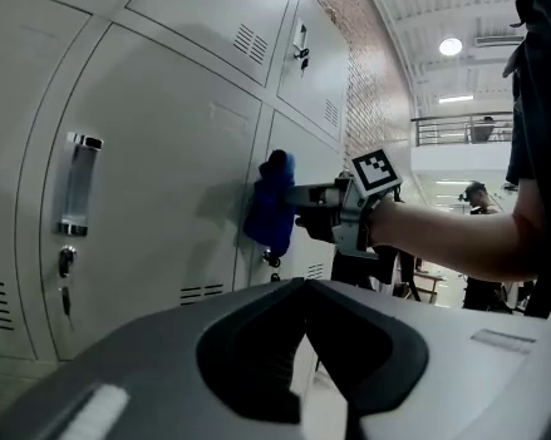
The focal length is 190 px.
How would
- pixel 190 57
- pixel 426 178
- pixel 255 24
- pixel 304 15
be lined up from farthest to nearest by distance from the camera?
pixel 426 178 → pixel 304 15 → pixel 255 24 → pixel 190 57

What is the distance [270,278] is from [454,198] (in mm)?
5334

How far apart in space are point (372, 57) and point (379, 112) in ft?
2.696

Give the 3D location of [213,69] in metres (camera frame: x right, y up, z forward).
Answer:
(-0.102, 0.223, 0.231)

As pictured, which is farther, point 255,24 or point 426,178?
point 426,178

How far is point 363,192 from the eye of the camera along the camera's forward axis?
234mm

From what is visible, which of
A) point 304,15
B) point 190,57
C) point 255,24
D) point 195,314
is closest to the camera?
point 195,314

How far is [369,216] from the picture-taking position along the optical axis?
257 millimetres

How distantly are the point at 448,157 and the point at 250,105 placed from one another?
4813 mm

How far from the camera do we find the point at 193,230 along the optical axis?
0.259 meters

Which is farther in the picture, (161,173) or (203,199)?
(203,199)

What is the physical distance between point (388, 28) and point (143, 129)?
16.438 ft

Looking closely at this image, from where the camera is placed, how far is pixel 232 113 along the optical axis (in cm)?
26.9

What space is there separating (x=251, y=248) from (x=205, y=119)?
0.218 m

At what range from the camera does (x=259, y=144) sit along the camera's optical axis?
313 mm

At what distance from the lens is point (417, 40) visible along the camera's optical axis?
2.299 meters

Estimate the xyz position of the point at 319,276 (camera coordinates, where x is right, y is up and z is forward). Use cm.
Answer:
(11.3, -15.2, 49.2)

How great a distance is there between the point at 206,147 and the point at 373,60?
287.9cm

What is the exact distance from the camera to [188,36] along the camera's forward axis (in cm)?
19.1

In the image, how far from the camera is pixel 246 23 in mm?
241

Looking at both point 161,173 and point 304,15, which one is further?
point 304,15

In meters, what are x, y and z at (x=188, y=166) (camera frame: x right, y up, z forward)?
(-0.118, 0.069, 0.241)

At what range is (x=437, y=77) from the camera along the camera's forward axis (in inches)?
111.29
